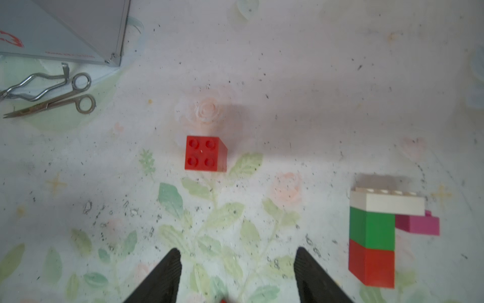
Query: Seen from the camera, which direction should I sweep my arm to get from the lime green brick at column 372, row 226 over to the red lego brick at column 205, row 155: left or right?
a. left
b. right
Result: a.
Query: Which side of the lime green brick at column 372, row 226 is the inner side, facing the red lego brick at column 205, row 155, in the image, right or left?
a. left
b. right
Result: a.
